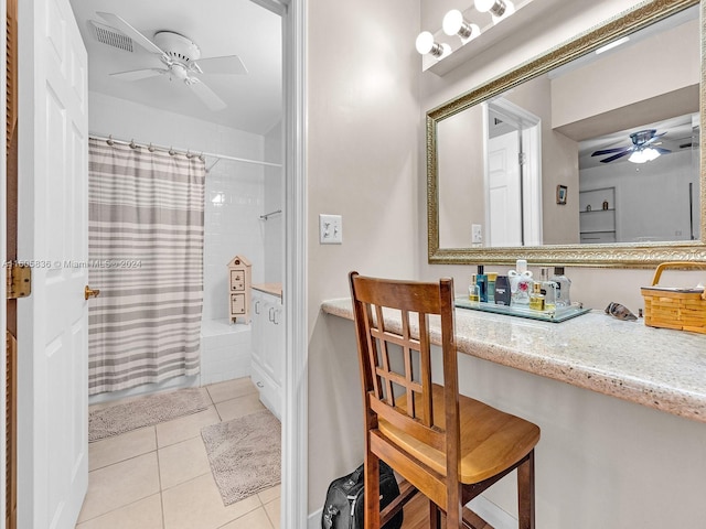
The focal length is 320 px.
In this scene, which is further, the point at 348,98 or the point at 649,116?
the point at 348,98

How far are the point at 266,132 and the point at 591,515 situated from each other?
3.73 metres

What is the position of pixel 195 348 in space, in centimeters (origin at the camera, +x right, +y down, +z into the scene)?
(-132, 71, 269)

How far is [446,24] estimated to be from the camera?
4.24 ft

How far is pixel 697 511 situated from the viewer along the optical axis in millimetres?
820

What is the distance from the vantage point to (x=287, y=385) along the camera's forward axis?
4.09ft

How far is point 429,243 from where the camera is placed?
5.17ft

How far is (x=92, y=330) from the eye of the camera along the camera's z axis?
7.82 feet

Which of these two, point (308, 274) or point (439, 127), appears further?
point (439, 127)

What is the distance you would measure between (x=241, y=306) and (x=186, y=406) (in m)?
0.98

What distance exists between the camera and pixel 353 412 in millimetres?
1370

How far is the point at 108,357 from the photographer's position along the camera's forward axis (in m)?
2.43

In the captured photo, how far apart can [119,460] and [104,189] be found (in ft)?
6.20

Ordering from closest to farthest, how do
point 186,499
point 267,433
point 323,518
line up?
1. point 323,518
2. point 186,499
3. point 267,433

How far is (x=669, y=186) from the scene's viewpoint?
0.93 metres

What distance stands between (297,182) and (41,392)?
38.4 inches

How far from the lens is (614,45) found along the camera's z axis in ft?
3.30

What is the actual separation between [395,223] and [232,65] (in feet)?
4.80

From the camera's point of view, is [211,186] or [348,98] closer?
[348,98]

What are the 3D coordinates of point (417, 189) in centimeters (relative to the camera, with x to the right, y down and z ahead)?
(33, -38, 162)

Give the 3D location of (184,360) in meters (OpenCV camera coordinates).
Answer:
(-1.40, 0.81, 2.68)

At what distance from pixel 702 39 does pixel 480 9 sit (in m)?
0.66

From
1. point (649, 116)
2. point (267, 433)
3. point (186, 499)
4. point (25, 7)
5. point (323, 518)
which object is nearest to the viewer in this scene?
point (25, 7)
